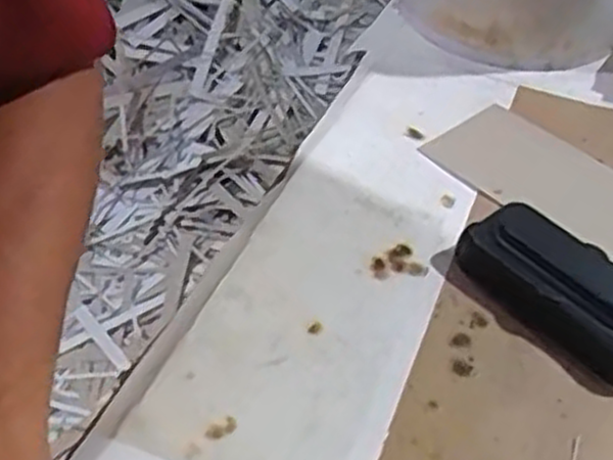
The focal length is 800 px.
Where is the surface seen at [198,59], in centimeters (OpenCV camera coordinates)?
(-20.5, -32.6, 153.6)

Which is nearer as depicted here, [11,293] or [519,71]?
[11,293]

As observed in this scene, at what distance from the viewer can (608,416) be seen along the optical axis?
0.351m

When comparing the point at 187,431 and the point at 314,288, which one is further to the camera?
the point at 314,288

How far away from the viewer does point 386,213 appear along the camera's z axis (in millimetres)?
428

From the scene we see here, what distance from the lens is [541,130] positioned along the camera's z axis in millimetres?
495

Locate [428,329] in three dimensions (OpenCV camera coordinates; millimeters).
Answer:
(58, 47, 379)

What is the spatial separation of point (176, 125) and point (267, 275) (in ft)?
3.702

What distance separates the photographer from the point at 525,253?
1.261 ft

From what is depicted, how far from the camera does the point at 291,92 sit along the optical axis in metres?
1.560

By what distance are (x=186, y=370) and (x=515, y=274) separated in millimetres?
159

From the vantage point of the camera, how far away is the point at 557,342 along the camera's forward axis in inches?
14.47

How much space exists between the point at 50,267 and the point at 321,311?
4.75 inches

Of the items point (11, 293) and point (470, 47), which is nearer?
point (11, 293)

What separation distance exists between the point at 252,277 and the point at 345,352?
60 mm

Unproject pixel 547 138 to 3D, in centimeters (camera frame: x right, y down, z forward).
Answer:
(14.9, -5.6, 48.5)

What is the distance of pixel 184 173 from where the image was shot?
4.717ft

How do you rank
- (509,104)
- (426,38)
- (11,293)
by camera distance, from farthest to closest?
(426,38) → (509,104) → (11,293)

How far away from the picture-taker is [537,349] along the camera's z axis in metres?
0.369

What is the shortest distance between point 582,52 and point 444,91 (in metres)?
0.114

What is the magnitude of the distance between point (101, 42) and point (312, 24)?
4.308ft

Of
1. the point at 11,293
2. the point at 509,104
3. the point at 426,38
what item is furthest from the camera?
the point at 426,38

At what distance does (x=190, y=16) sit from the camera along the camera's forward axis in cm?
156.1
